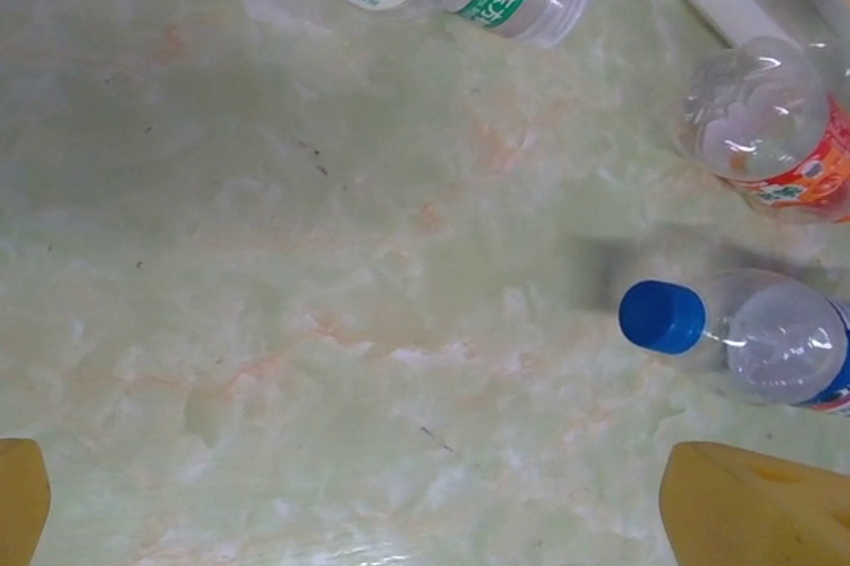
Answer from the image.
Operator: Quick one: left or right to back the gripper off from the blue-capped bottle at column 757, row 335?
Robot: left
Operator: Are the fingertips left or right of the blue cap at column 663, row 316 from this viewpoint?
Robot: left
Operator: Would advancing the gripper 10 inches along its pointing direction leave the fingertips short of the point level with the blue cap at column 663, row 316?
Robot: no
